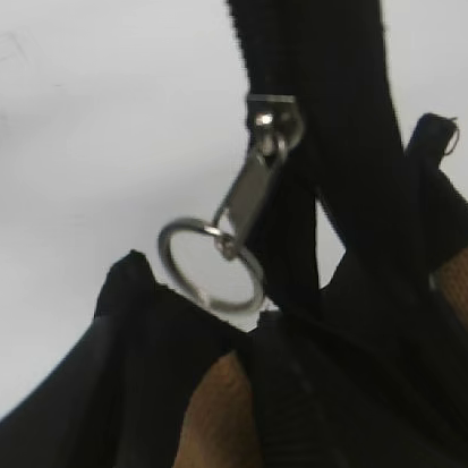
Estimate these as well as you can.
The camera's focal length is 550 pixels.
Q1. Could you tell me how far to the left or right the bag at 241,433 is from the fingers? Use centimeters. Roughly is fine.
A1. 1 to the right

